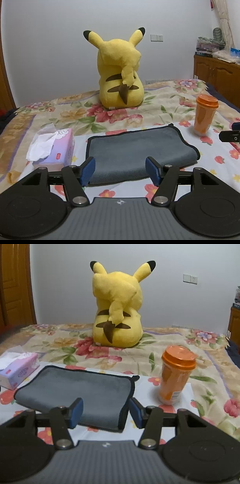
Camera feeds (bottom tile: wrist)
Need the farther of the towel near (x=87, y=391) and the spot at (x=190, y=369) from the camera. The towel near (x=87, y=391)
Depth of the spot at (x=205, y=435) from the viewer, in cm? 5.6cm
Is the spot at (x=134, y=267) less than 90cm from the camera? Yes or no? No
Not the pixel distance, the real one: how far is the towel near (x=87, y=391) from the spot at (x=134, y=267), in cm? 148.6cm
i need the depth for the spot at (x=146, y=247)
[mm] 1159mm
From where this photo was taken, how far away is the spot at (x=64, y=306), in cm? 164.6cm
